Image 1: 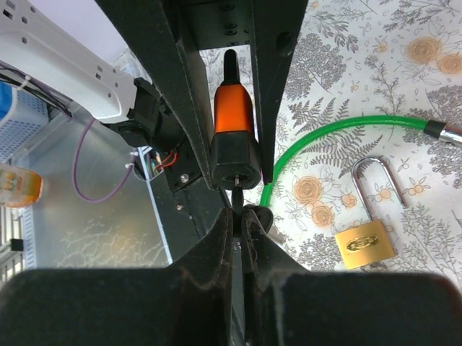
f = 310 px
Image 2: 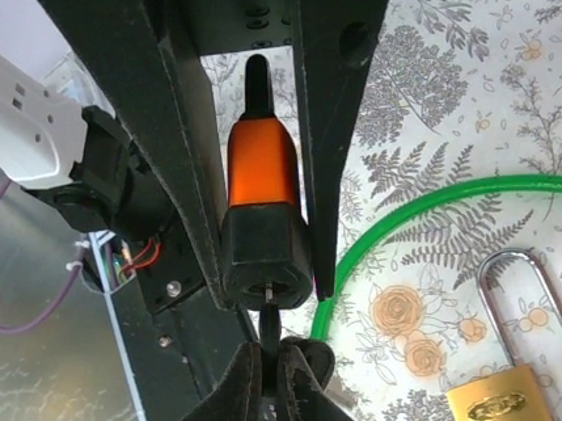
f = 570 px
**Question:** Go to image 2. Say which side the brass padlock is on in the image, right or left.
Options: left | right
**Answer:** right

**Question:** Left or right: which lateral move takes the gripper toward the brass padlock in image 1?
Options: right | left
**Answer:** right

